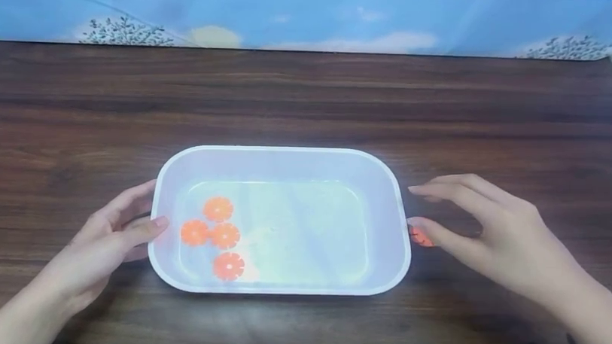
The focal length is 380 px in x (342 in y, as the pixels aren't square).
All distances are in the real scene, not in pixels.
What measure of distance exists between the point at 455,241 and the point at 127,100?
0.412 metres

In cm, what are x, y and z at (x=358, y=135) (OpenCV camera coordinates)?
(6.4, -5.1, 49.8)

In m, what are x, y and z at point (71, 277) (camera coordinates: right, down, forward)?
(-0.178, 0.090, 0.261)

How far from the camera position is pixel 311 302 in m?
0.400

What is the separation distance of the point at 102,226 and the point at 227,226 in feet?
0.455

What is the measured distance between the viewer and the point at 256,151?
0.411 m

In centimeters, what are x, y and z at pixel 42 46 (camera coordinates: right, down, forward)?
(-37.3, -20.0, 48.5)

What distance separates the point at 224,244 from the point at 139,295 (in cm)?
10.4

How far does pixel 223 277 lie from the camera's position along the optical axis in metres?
0.386

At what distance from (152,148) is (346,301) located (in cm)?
29.6

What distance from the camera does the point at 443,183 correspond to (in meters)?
0.349

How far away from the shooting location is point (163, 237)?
0.383 metres

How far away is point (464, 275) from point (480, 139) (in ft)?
0.649

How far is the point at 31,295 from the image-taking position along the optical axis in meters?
0.251

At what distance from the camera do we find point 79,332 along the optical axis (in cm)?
33.7

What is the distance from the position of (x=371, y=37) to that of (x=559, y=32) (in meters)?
0.256

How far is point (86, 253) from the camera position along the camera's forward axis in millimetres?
272

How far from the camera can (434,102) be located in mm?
548
